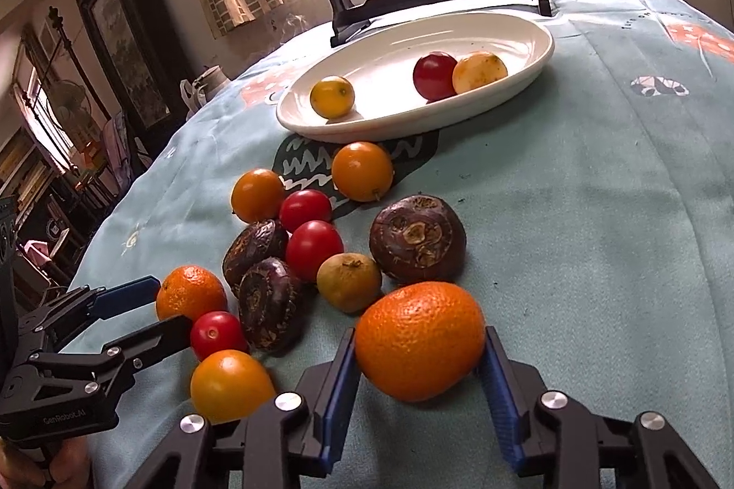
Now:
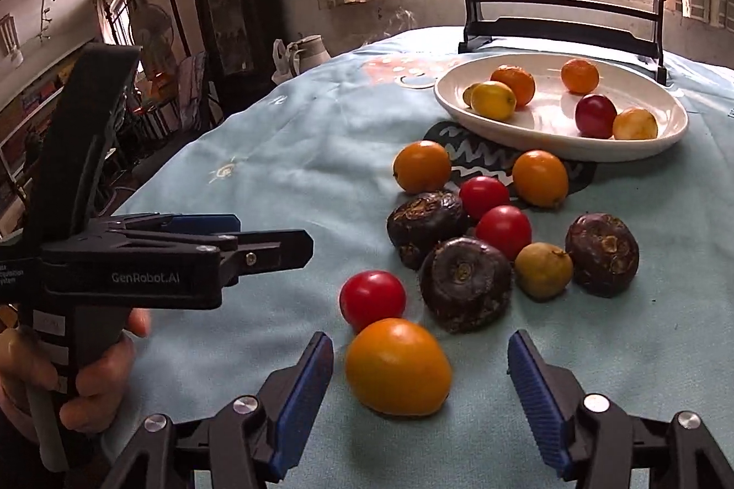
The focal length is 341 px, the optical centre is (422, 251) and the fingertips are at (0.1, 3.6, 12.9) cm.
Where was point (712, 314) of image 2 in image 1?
[578, 285]
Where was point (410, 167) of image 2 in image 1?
[242, 201]
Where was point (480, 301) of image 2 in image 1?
[258, 332]
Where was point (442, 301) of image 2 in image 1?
[245, 332]
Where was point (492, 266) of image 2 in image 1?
[267, 296]
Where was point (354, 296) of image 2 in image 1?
[198, 338]
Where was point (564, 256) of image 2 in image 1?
[359, 264]
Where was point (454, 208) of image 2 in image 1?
[264, 238]
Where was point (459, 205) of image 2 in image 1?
[270, 232]
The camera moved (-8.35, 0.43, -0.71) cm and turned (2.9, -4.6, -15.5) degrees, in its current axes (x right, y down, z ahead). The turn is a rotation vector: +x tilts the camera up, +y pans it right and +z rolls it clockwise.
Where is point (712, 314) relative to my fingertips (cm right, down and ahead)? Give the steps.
Same point in image 1: (578, 285)
Lens distortion: too large to triangulate
Depth ~ 12.6 cm
Right of the camera ~ 15.0 cm
Down from the camera ~ 3.3 cm
From the fingertips = (right, down, depth) - fingertips = (15.0, 3.3, 12.6) - (0.1, 3.6, 12.9) = (14.9, -0.3, -0.3) cm
Is that point where the fingertips would close? no
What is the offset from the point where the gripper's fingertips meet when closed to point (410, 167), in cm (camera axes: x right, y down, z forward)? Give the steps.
Same point in image 1: (242, 201)
Lens distortion: too large to triangulate
Depth ~ 21.8 cm
Right of the camera = (x - centre x) * depth / focal length = (410 - 422) * 21.8 / 341 = -0.8 cm
Down from the camera = (y - centre y) * depth / focal length = (167 - 251) * 21.8 / 341 = -5.4 cm
From the fingertips = (right, down, depth) - fingertips = (-0.8, -5.4, 21.8) - (0.1, 3.6, 12.9) = (-0.9, -9.0, 8.9) cm
Is that point where the fingertips would close? no
